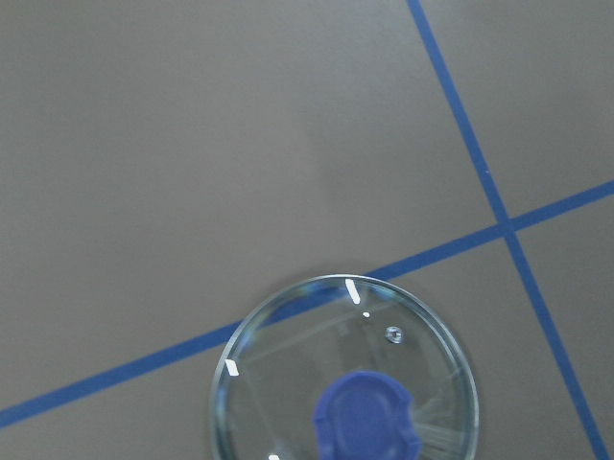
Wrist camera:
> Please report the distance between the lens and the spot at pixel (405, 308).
Around 31 cm.
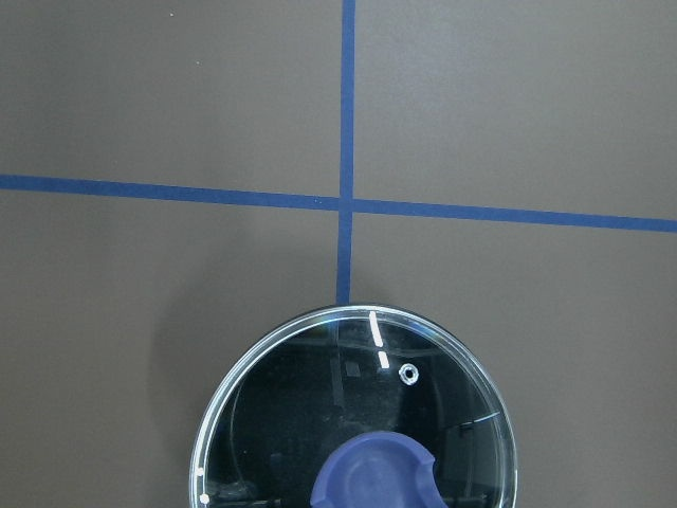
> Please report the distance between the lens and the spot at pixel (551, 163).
Around 39 cm.
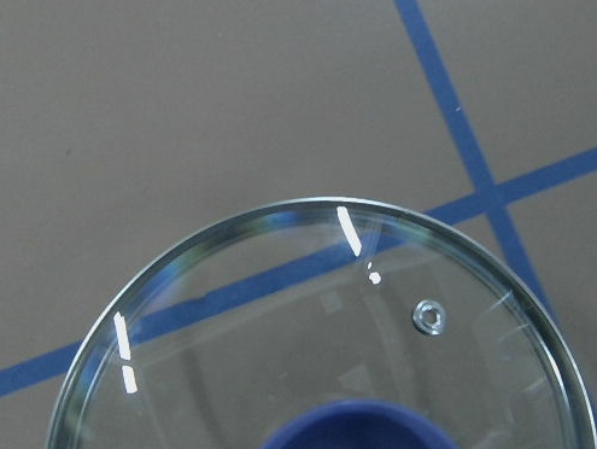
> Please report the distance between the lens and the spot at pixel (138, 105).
Around 25 cm.
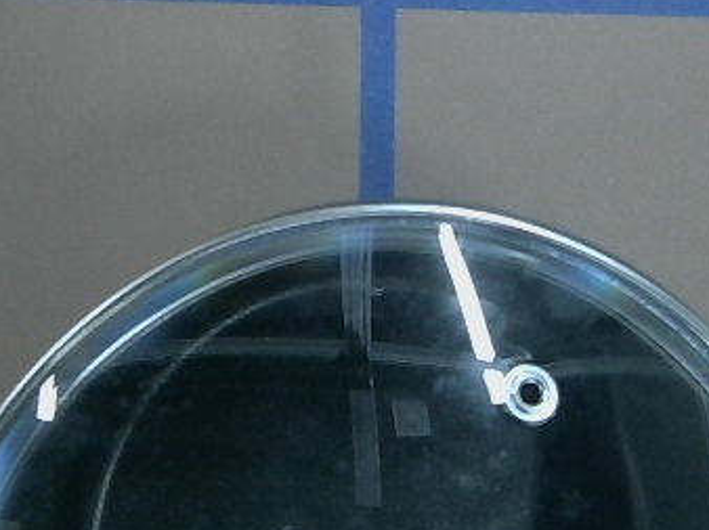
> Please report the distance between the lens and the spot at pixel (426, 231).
Around 21 cm.
